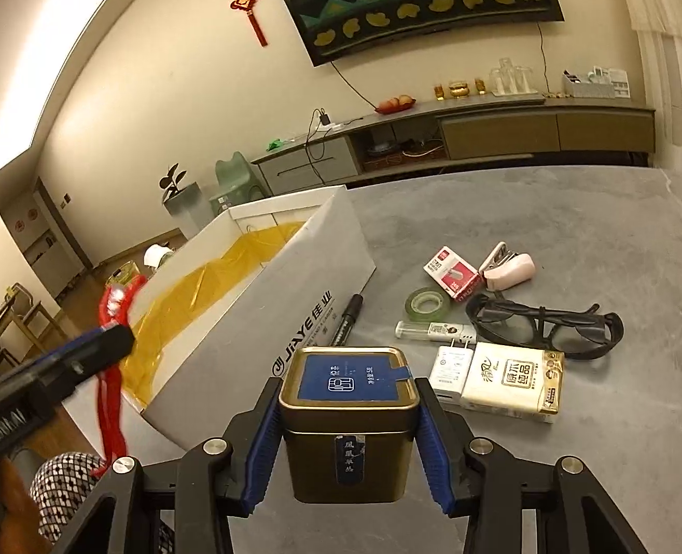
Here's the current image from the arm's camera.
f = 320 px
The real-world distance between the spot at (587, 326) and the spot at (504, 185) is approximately 14.1 in.
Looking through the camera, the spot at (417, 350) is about 11.3 in away.
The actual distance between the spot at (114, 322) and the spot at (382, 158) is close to 66.6 in.
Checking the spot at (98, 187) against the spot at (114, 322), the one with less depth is the spot at (114, 322).
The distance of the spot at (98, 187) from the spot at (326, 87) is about 123.7 in.
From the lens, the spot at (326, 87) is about 67.6 in away.
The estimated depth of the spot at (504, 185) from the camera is 19.2 in.
